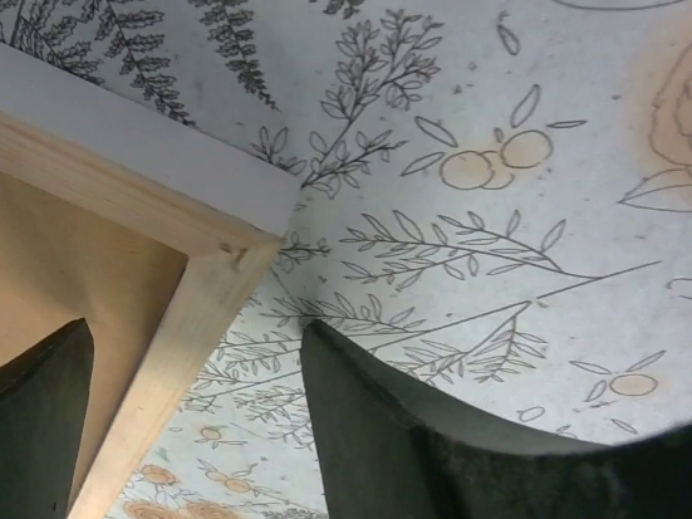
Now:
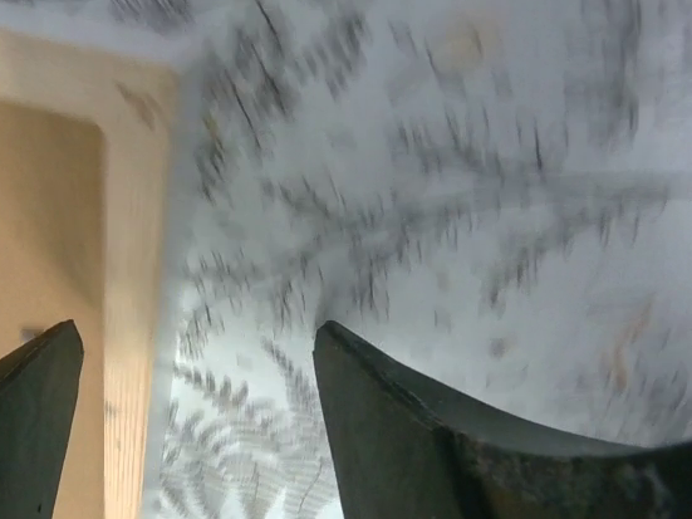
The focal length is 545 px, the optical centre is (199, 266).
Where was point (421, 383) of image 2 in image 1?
on the gripper
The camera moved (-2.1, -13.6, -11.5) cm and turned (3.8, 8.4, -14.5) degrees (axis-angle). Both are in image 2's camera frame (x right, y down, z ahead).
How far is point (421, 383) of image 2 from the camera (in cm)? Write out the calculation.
In image 1: it moves with the camera, so can't triangulate
Estimated depth ≈ 9.6 cm
